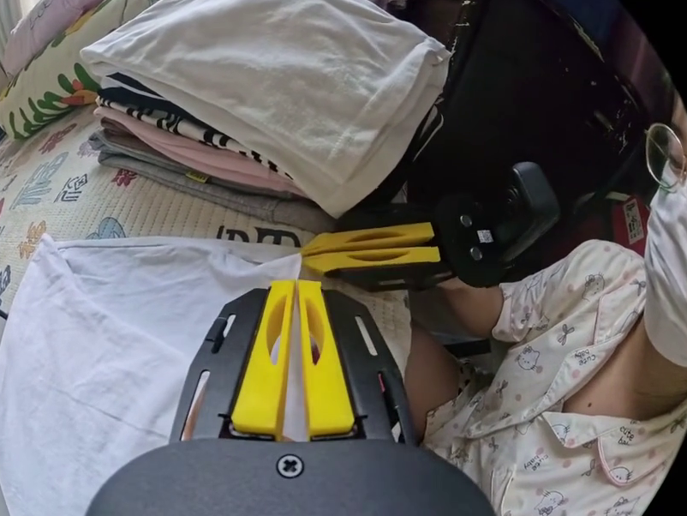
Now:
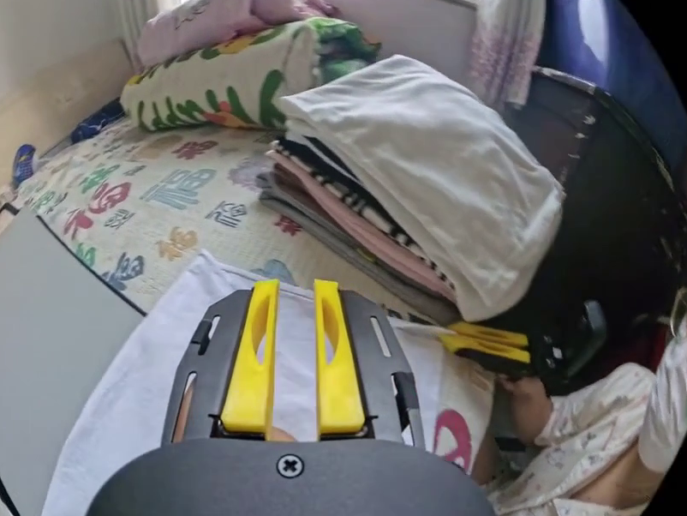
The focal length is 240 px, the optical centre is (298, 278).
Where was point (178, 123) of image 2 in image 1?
[45, 119]
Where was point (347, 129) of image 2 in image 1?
[139, 50]
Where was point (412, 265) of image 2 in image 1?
[243, 168]
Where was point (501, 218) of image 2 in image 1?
[335, 69]
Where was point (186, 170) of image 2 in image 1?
[46, 162]
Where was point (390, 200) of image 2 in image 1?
[191, 101]
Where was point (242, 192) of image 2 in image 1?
[87, 161]
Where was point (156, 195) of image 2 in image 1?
[20, 199]
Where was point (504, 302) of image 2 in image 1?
[367, 174]
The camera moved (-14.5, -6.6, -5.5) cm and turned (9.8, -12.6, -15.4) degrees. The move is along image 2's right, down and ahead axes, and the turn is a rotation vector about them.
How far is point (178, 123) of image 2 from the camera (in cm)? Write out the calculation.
In image 1: (45, 119)
Lens distortion: too large to triangulate
Estimated depth ≈ 79.4 cm
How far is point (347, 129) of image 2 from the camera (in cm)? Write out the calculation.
In image 1: (139, 50)
Lens distortion: too large to triangulate
Estimated depth ≈ 30.4 cm
